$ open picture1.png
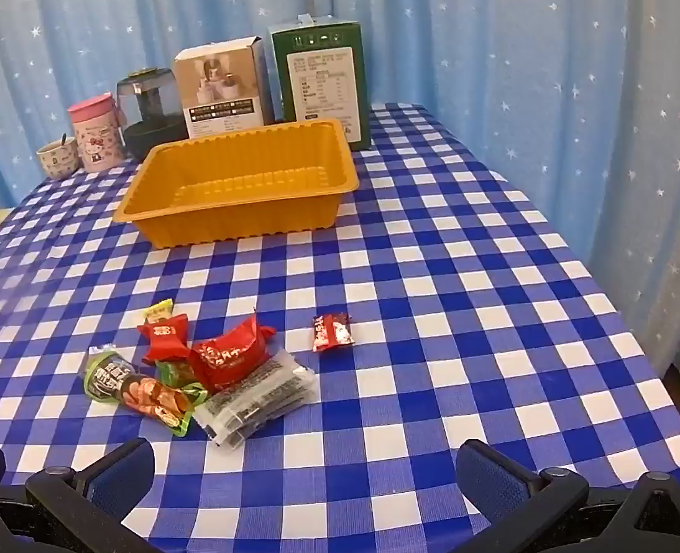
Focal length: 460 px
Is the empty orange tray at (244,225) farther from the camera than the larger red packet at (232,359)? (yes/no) yes
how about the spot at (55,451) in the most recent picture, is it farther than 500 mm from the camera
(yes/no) no
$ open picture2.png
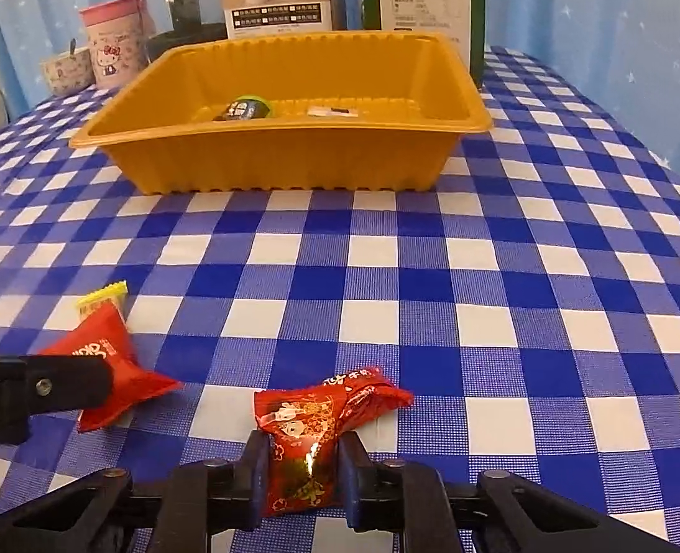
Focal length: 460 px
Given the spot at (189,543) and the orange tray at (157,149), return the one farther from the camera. orange tray at (157,149)
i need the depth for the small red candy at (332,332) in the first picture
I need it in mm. 374
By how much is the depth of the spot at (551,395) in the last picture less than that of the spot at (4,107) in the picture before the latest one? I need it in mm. 916
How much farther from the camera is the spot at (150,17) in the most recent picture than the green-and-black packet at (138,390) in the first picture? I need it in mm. 269
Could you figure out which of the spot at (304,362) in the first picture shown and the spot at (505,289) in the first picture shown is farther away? spot at (505,289) in the first picture shown
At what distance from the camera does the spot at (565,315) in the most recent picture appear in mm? 218
